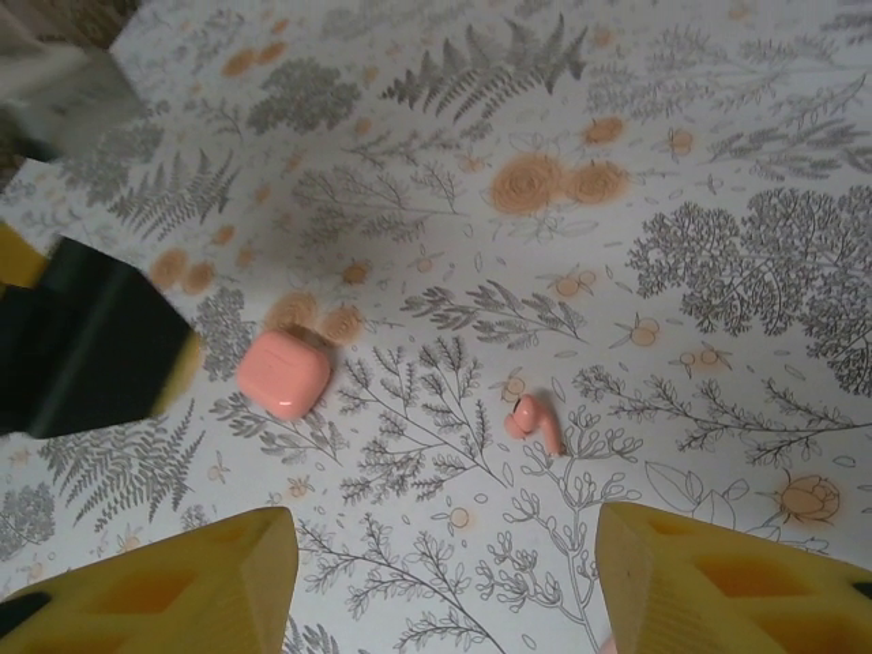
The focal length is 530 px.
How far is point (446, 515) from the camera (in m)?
0.256
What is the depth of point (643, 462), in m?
0.233
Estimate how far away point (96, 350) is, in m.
0.167
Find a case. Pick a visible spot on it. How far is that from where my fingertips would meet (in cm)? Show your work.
Where the fingertips would meet: at (446, 529), depth ~ 9.3 cm
Case: at (282, 371), depth ~ 30.5 cm
Forward = object depth - fingertip depth = 30.5 - 9.3 = 21.2 cm
Right of the fingertips ~ -9.1 cm
Down from the fingertips ~ -1.0 cm
Total distance = sqrt(forward**2 + right**2 + down**2) = sqrt(21.2**2 + (-9.1)**2 + (-1.0)**2) = 23.1 cm
